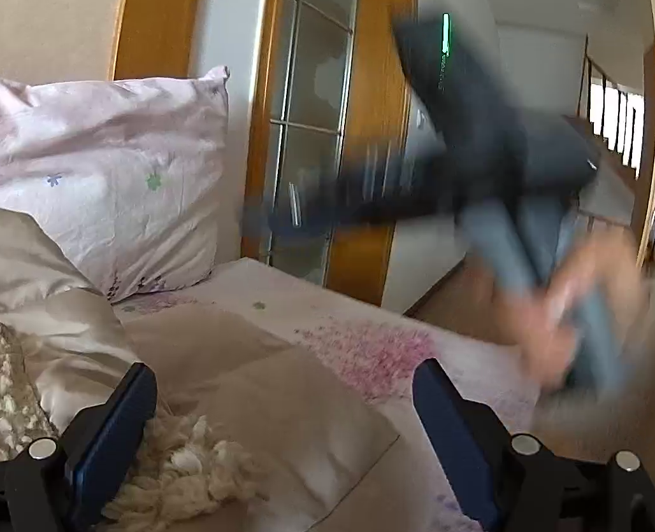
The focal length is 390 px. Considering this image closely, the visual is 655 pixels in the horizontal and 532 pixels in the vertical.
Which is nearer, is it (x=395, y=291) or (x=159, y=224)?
(x=159, y=224)

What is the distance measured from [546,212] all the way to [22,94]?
1.531 ft

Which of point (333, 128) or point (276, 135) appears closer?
point (276, 135)

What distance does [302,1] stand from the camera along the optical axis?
1.275m

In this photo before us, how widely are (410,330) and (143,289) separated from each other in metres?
0.397

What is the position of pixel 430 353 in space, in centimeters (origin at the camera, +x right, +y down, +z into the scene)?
(13.9, 11.6, 50.9)

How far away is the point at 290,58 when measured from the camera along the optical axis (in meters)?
1.322

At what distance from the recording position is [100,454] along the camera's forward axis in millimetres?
67

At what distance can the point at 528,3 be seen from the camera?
2.684 meters

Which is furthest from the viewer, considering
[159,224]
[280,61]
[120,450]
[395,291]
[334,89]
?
[395,291]

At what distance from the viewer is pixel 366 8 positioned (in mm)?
1526

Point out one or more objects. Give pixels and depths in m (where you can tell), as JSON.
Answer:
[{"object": "fleece cuff", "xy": [188, 468]}, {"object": "flowered sheet", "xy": [373, 353], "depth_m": 0.494}, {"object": "beige coat", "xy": [290, 410]}]

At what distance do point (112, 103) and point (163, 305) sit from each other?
0.941ft

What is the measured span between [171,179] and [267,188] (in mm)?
949

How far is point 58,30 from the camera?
40.9 cm

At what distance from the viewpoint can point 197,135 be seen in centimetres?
51.9

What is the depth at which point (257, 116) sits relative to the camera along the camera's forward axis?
830 mm

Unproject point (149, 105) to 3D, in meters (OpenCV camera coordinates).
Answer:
(-0.214, -0.198, 0.420)
